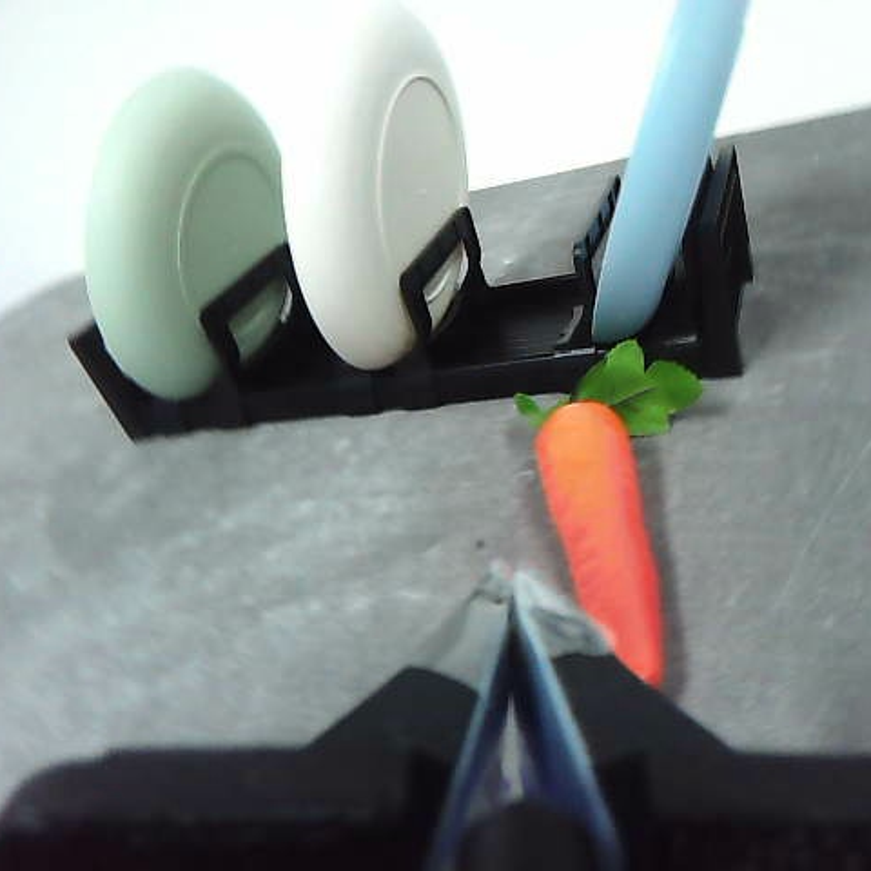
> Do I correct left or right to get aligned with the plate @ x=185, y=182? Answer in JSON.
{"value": "left"}
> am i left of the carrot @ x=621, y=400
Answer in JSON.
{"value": true}
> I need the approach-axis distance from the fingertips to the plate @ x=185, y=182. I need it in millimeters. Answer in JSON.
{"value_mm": 341}
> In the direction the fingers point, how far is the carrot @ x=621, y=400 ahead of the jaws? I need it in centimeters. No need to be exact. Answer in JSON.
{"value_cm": 24}
